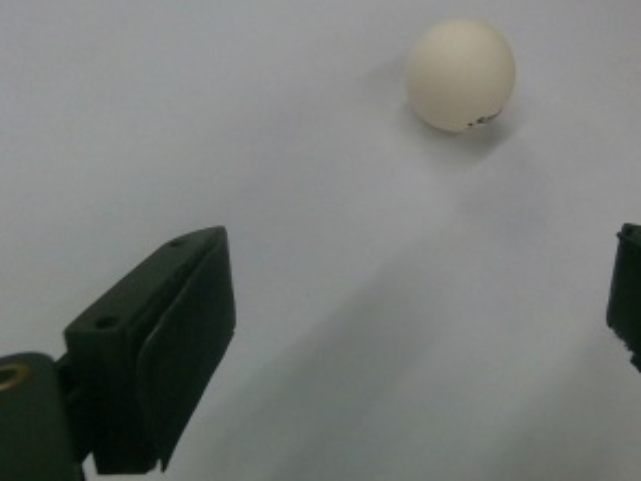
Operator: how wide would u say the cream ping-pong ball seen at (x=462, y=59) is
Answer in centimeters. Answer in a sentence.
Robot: In reality, the cream ping-pong ball seen at (x=462, y=59) is 3.8cm wide.
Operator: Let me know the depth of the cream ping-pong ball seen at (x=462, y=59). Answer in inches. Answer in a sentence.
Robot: The cream ping-pong ball seen at (x=462, y=59) appears at a camera distance of 6.2in.
